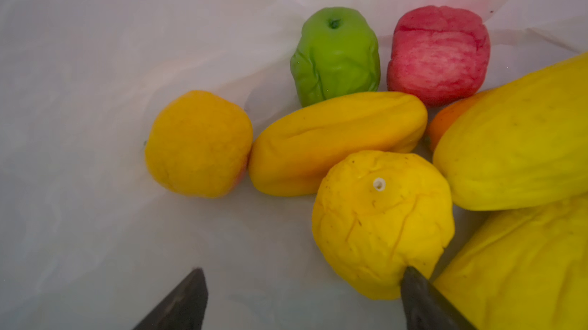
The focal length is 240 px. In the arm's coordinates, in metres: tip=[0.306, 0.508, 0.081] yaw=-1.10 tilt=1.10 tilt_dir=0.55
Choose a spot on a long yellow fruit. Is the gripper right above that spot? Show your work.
Long yellow fruit: pixel (548, 138)
Going straight down, the gripper lands at: (315, 297)
Error right in the picture ≈ 0.103 m
Error up in the picture ≈ 0.042 m
Picture right, in the arm's axes = (cos(yaw), sin(yaw)) = (cos(-1.10), sin(-1.10)) = (0.454, -0.891)
Picture up, in the arm's axes = (-sin(yaw), cos(yaw)) = (0.891, 0.454)
Move = error right · picture right + error up · picture up = 0.103 · (0.454, -0.891) + 0.042 · (0.891, 0.454) = (0.084, -0.073) m
Target = tip + move = (0.306, 0.508) + (0.084, -0.073) = (0.390, 0.435) m
Distance to move = √(0.084² + (-0.073)²) = 0.111 m
Lined up (within 0.02 m)? 0.111 ≥ 0.02, so no
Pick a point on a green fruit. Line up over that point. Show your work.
Green fruit: pixel (334, 61)
Going straight down, the gripper lands at: (315, 297)
Error right in the picture ≈ 0.025 m
Error up in the picture ≈ 0.125 m
Picture right, in the arm's axes = (cos(yaw), sin(yaw)) = (cos(-1.10), sin(-1.10)) = (0.454, -0.891)
Picture up, in the arm's axes = (-sin(yaw), cos(yaw)) = (0.891, 0.454)
Move = error right · picture right + error up · picture up = 0.025 · (0.454, -0.891) + 0.125 · (0.891, 0.454) = (0.123, 0.034) m
Target = tip + move = (0.306, 0.508) + (0.123, 0.034) = (0.429, 0.542) m
Distance to move = √(0.123² + 0.034²) = 0.128 m
Lined up before the move (within 0.02 m)? 0.128 ≥ 0.02, so no
